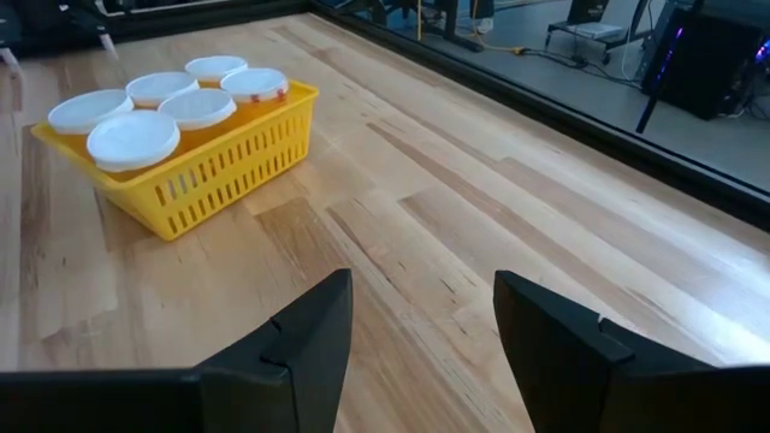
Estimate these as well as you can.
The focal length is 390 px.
How far is it, along the gripper's heading, from the fingertips to the round white cap at (201, 107)? Spell it out.
Answer: fifteen centimetres
How far is it, along the gripper's heading, from the fingertips to the basket at (185, 190)? Spell it out.
Answer: thirteen centimetres
how to center the jaws on the round white cap at (201, 107)? left or right, up or down, how much
Spell it out.
Answer: left: thirteen centimetres, then up: four centimetres
Checking alignment with the basket at (185, 190): does the arm go left or right?
Answer: left
